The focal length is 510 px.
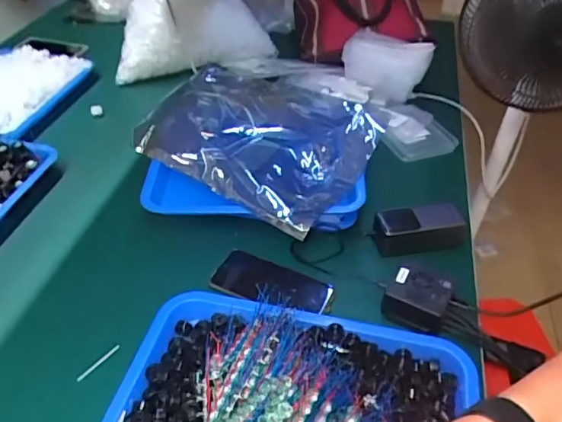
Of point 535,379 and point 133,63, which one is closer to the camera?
point 535,379

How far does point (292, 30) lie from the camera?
3.810 ft

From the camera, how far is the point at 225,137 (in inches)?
30.05

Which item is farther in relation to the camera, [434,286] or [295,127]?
[295,127]

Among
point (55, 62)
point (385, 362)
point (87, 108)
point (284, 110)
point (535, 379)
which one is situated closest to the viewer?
point (535, 379)

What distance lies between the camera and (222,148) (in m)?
0.779

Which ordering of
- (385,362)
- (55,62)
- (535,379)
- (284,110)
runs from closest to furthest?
(535,379) < (385,362) < (284,110) < (55,62)

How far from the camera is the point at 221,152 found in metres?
0.782

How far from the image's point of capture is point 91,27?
45.42 inches

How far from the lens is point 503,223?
183.8cm

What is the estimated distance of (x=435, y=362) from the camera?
0.601 meters

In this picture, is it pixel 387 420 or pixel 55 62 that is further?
pixel 55 62

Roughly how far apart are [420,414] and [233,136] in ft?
1.487

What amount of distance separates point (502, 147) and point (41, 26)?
3.496 feet

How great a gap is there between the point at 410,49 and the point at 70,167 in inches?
25.07

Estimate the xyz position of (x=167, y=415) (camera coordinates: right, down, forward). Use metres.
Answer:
(-0.120, 0.216, 0.535)

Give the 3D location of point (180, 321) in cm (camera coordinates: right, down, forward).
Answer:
(-12.6, 13.9, 63.9)

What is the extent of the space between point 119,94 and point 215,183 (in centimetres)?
40.5

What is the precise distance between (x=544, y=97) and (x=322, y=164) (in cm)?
43.4

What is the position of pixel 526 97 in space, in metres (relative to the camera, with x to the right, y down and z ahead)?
(0.426, -0.196, 0.879)

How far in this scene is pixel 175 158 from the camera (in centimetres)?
77.4

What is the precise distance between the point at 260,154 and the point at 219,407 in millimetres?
387

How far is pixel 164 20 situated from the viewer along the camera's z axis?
0.917m
